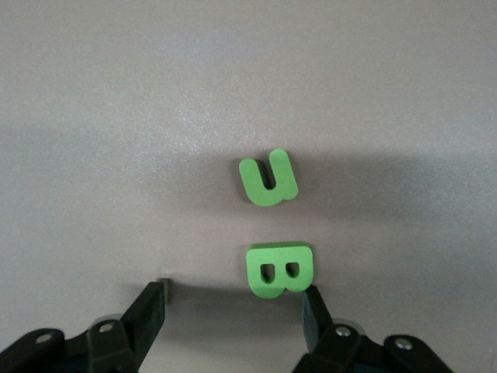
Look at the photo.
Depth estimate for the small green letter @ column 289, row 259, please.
14.2 cm

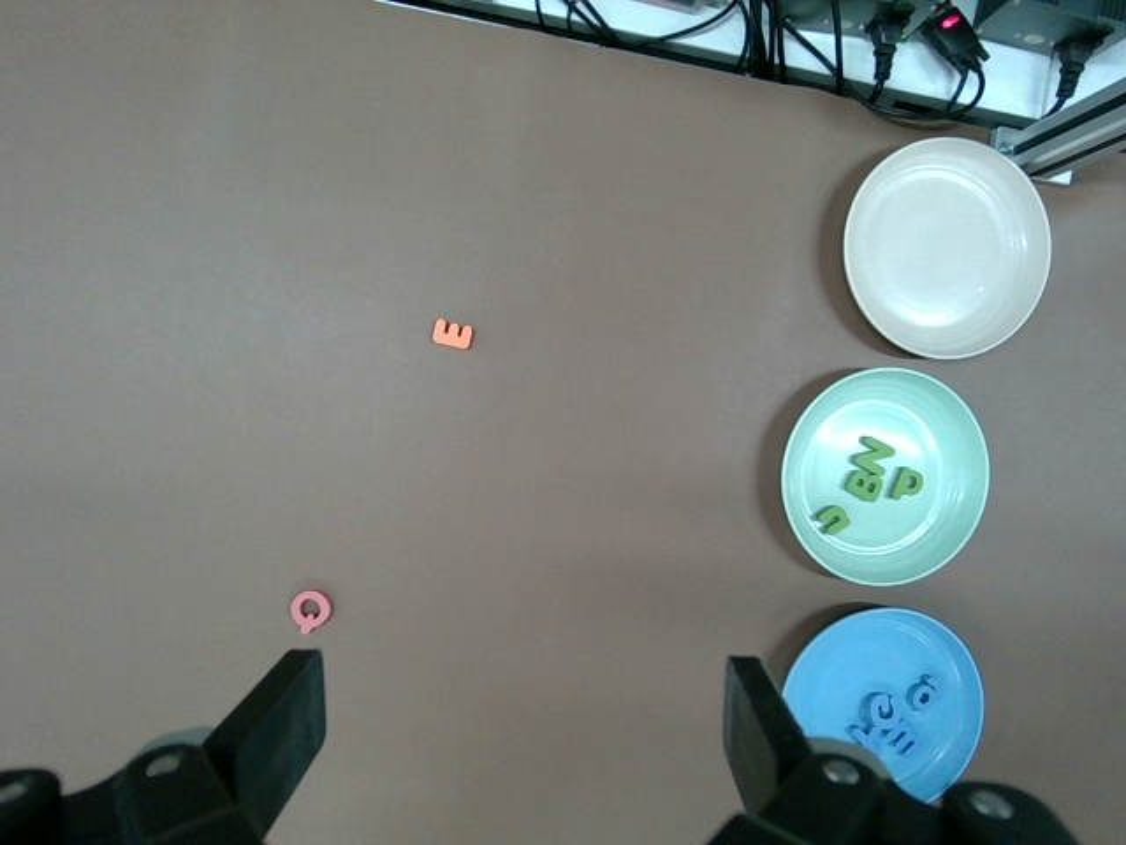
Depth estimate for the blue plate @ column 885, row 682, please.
63.8 cm

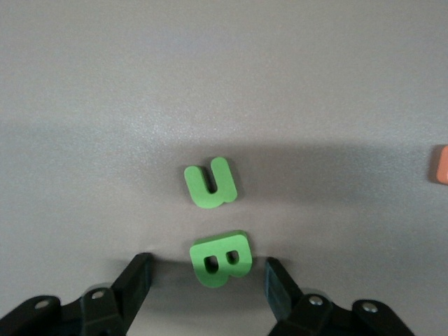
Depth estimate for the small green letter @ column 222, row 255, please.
14.3 cm

